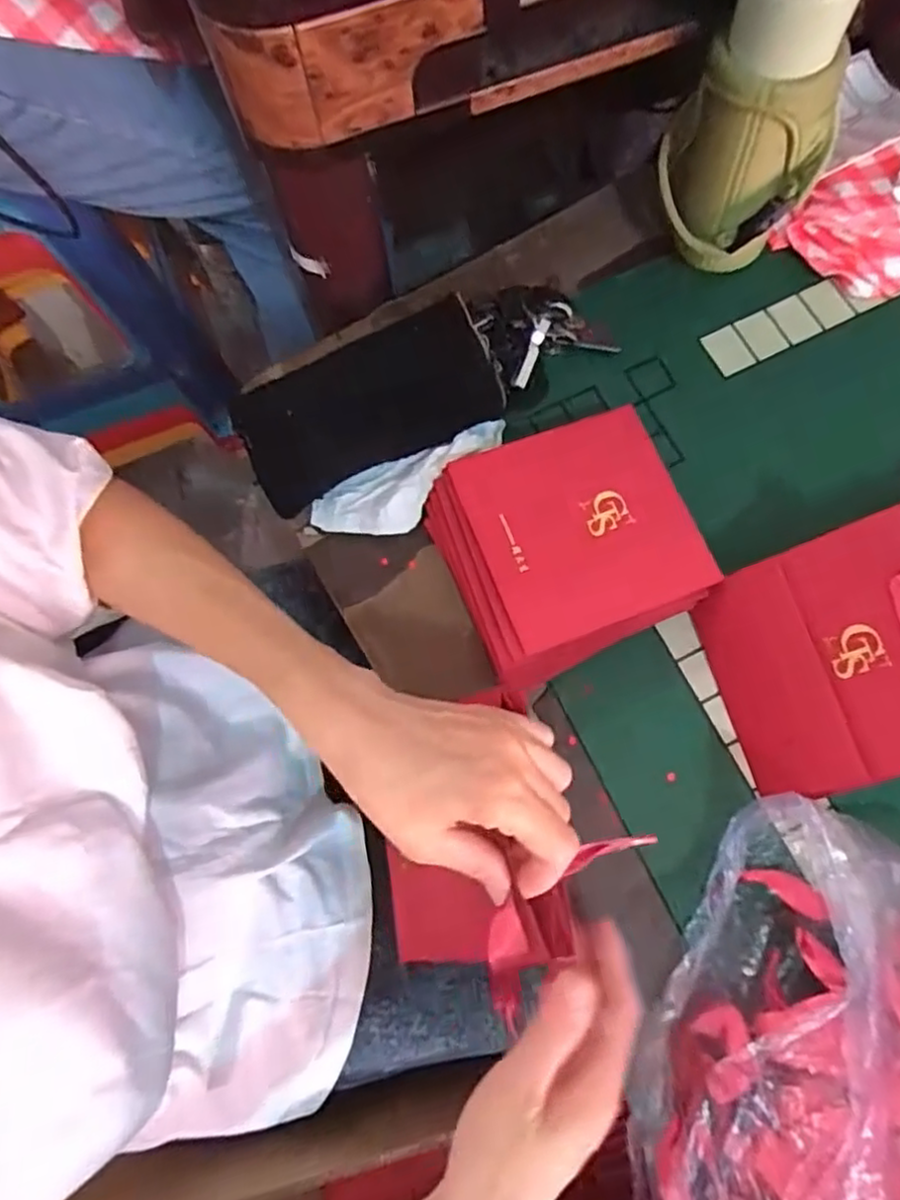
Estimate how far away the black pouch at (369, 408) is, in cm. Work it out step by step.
Endpoints: (250, 464), (486, 350)
Actual span ≈ 19.3 cm
Span in pixels = √((486 - 250)² + (464 - 350)²) = 262 px
Focal length ≈ 680 px
Depth = focal length × actual span / span in pixels = 680 × 19.3 / 262 = 50.1 cm
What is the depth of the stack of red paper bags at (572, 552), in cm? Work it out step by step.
Endpoints: (458, 591), (673, 482)
Actual span ≈ 16.4 cm
Span in pixels = √((673 - 458)² + (591 - 482)²) = 241 px
Depth = focal length × actual span / span in pixels = 680 × 16.4 / 241 = 46.3 cm
